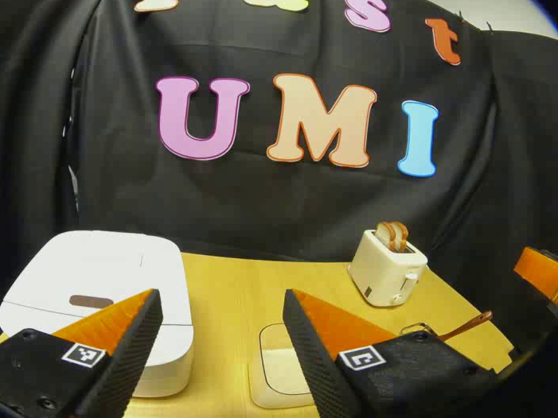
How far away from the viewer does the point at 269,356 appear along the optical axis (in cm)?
37.3

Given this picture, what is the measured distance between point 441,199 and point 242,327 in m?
0.774

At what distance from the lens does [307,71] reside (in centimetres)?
62.6

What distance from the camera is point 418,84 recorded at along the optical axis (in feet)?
2.185

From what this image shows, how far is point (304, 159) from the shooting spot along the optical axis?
728mm

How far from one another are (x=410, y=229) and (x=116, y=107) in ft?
3.503

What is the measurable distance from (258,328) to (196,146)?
1.886 feet

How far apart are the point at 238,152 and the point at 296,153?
16.9 cm

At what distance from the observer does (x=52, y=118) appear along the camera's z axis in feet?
1.548

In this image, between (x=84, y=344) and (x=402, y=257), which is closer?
(x=84, y=344)

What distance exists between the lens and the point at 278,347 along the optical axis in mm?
405

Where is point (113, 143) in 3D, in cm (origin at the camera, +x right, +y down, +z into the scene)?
(-50.4, -22.5, 63.6)

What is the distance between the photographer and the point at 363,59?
2.047 ft

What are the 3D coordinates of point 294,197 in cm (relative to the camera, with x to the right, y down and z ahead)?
(4.9, -3.9, 76.7)

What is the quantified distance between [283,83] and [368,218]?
540 mm

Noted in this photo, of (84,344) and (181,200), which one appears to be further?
(181,200)

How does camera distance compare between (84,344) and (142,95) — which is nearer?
(84,344)

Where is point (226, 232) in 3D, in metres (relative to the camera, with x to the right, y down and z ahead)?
(-0.164, 0.086, 0.788)

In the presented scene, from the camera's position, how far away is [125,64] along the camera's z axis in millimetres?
570

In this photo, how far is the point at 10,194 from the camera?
0.404m

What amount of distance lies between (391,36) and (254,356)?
41.73 inches
